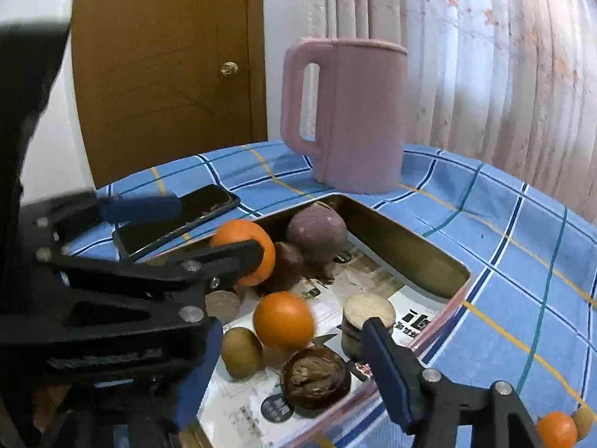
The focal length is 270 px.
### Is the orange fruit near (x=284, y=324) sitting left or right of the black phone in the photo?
Right

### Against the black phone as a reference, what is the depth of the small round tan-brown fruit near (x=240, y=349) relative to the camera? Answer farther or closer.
Closer

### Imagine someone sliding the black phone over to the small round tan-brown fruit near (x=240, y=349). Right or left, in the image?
Right

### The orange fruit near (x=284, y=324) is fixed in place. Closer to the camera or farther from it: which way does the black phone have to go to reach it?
Closer

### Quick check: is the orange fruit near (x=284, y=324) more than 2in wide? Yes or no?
No

